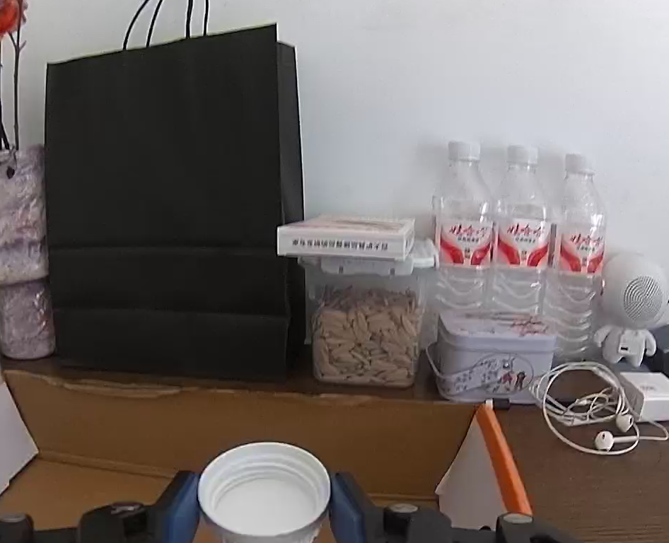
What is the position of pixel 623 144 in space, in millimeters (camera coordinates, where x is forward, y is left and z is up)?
(518, -326, 154)

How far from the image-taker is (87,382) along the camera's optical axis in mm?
315

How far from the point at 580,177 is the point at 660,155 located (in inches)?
5.01

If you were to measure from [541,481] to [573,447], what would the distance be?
62 mm

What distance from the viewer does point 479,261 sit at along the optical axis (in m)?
0.511

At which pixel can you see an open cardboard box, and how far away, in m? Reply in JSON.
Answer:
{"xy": [236, 423], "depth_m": 0.307}

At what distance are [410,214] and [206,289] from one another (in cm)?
22.9

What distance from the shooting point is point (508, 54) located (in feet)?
1.687

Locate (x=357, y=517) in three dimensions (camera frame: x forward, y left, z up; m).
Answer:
(0.100, -0.006, -0.050)

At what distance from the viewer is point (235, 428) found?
308mm

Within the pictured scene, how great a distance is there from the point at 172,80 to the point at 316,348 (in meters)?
0.282

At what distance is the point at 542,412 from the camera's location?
0.428 meters

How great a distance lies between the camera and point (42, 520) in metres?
0.262

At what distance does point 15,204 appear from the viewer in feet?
1.567

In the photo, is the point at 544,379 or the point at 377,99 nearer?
the point at 544,379

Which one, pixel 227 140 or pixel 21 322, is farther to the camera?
pixel 21 322

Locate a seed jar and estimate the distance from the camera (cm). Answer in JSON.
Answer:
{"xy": [367, 324], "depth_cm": 46.2}

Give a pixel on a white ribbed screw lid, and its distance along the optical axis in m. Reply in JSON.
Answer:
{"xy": [264, 511], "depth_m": 0.119}

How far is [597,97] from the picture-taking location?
512 mm

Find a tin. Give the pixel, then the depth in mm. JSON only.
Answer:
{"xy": [494, 366], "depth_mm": 442}
